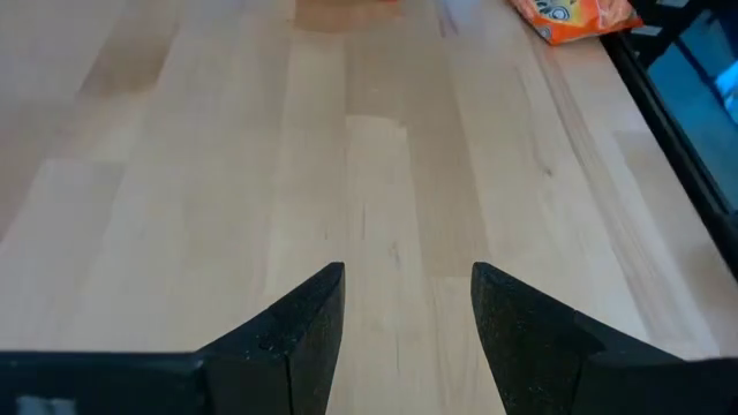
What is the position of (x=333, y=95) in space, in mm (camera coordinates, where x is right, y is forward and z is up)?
(-31, 301, 94)

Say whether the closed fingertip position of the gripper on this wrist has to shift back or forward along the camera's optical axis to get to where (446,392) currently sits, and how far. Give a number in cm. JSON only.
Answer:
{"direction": "forward", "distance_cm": 9.0}

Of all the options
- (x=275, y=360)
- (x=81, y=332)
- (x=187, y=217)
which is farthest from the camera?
(x=187, y=217)

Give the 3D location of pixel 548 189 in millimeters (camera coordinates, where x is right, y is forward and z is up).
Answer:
(135, 286, 17)

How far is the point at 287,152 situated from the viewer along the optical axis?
0.867 feet

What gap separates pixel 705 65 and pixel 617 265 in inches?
102.17

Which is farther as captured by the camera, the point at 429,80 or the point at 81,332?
the point at 429,80

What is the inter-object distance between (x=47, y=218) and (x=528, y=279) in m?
0.294

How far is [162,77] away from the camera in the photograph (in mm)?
282

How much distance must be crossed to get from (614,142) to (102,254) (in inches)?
15.49

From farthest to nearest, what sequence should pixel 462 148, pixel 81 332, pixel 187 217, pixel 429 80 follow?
pixel 429 80 → pixel 462 148 → pixel 187 217 → pixel 81 332

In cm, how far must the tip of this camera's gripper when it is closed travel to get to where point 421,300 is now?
12.1

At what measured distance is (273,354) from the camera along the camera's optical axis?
2.26 inches

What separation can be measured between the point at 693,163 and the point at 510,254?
0.215 m

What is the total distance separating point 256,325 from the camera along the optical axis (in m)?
0.067

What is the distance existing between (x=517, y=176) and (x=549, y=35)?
7.77 inches

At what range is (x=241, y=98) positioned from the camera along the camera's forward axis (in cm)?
28.4

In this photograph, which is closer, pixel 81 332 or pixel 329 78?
pixel 81 332

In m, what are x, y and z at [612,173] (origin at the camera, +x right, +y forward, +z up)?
(0.199, 0.307, 0.031)

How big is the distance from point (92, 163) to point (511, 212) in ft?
0.927

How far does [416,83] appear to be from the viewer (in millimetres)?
325

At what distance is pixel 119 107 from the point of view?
261mm

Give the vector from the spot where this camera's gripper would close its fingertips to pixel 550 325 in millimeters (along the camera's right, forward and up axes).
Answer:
(22, -42, -2)

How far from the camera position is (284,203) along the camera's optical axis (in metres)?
0.243

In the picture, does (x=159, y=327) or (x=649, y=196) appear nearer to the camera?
(x=159, y=327)

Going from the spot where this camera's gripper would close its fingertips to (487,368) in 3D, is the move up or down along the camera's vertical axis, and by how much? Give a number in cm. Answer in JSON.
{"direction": "down", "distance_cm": 7.0}

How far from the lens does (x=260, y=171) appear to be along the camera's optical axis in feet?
0.829
